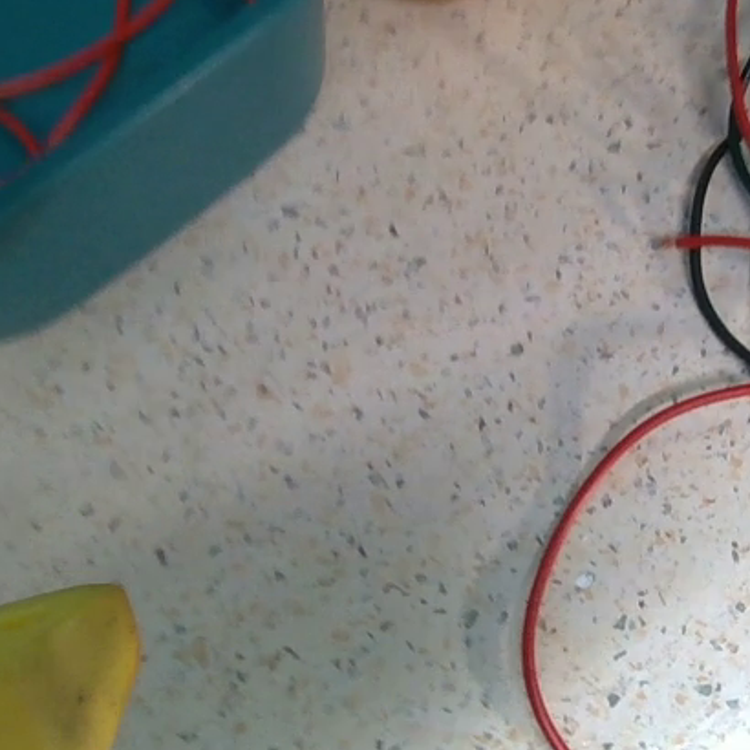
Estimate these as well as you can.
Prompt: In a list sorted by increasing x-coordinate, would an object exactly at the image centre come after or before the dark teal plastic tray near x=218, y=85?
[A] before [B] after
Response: B

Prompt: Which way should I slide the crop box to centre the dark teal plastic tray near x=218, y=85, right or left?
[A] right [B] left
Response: B

